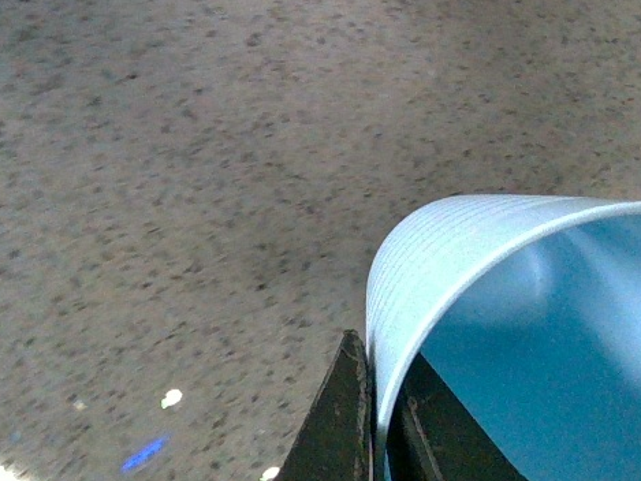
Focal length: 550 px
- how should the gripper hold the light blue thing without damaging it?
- Pinch its wall near the rim with light force so it doesn't bend or crack.
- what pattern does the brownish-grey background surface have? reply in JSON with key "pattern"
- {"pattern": "speckled"}
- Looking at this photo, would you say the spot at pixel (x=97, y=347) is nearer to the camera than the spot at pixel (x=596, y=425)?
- No.
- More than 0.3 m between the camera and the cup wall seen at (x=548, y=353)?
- No.
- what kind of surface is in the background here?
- It's a flat, brownish-grey surface that looks like a stone-effect countertop or tabletop.
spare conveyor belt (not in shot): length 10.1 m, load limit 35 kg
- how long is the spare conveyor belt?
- The spare conveyor belt is 10.1 m long.
